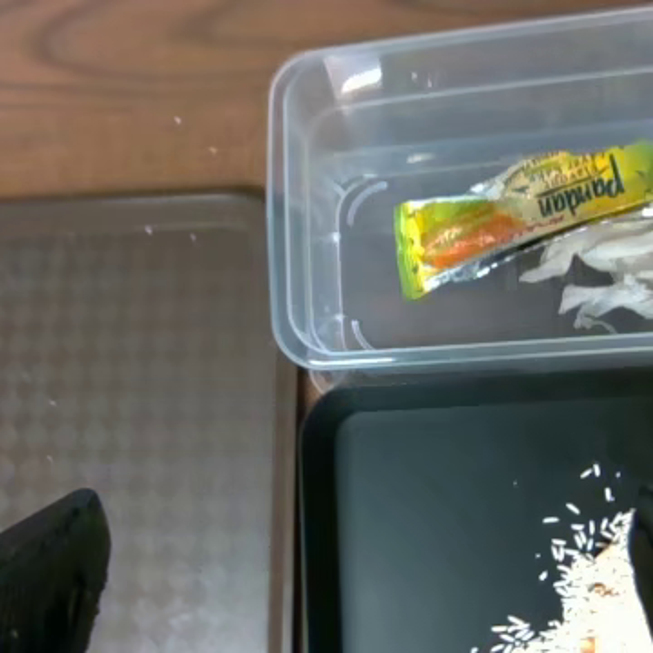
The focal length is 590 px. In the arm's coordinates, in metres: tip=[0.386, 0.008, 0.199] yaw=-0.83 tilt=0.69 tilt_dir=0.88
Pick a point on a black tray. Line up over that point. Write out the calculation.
Black tray: at (441, 461)
Where the gripper would land: (405, 497)
Offset right in the picture ≈ 0.018 m
Offset up in the picture ≈ 0.018 m
Picture right, in the arm's axes = (cos(yaw), sin(yaw)) = (cos(-0.83), sin(-0.83)) = (0.675, -0.738)
Picture up, in the arm's axes = (-sin(yaw), cos(yaw)) = (0.738, 0.675)
Move = offset right × picture right + offset up × picture up = 0.018 × (0.675, -0.738) + 0.018 × (0.738, 0.675) = (0.025, -0.001) m
Target = tip + move = (0.386, 0.008) + (0.025, -0.001) = (0.411, 0.007) m
Distance to move = √(0.025² + (-0.001)²) = 0.025 m
Already lined up (within 0.02 m)? 0.025 ≥ 0.02, so no
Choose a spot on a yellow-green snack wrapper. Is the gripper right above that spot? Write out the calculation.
Yellow-green snack wrapper: at (566, 189)
Where the gripper would land: (405, 497)
Offset right in the picture ≈ 0.081 m
Offset up in the picture ≈ 0.147 m
Picture right, in the arm's axes = (cos(yaw), sin(yaw)) = (cos(-0.83), sin(-0.83)) = (0.675, -0.738)
Picture up, in the arm's axes = (-sin(yaw), cos(yaw)) = (0.738, 0.675)
Move = offset right × picture right + offset up × picture up = 0.081 × (0.675, -0.738) + 0.147 × (0.738, 0.675) = (0.163, 0.039) m
Target = tip + move = (0.386, 0.008) + (0.163, 0.039) = (0.549, 0.047) m
Distance to move = √(0.163² + 0.039²) = 0.168 m
Lined up (within 0.02 m)? 0.168 ≥ 0.02, so no
